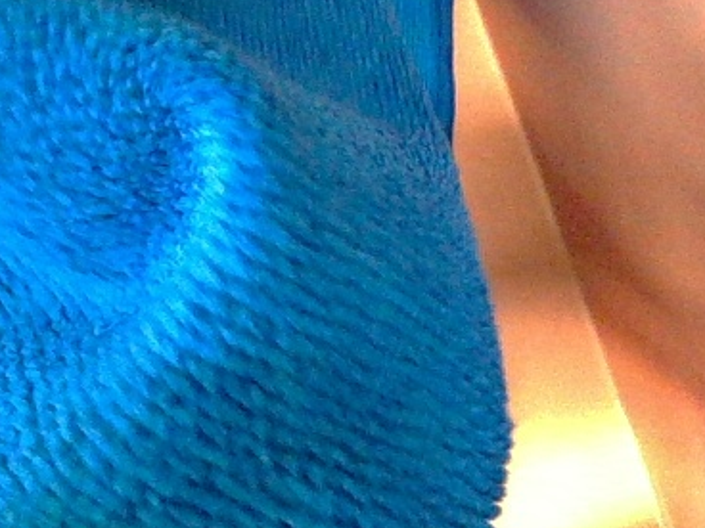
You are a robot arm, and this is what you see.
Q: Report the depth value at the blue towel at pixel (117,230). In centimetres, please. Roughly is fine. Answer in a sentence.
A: The camera is separated from the blue towel at pixel (117,230) by 8 centimetres.
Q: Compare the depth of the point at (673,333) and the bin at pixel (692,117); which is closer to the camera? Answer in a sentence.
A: From the camera's viewpoint, the closer of the point at (673,333) and the bin at pixel (692,117) is the bin at pixel (692,117).
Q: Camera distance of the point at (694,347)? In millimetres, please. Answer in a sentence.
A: From the viewpoint of this photo, the point at (694,347) is 130 millimetres away.
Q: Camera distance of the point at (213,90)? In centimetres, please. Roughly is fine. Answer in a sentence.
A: The distance from the camera to the point at (213,90) is 7 centimetres.
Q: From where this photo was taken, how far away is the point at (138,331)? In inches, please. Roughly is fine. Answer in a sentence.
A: Relative to the camera, the point at (138,331) sits at a depth of 3 inches.
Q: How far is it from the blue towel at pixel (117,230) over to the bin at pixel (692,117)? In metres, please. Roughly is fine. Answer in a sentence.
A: The estimated distance from the bin at pixel (692,117) to the blue towel at pixel (117,230) is 0.08 metres.
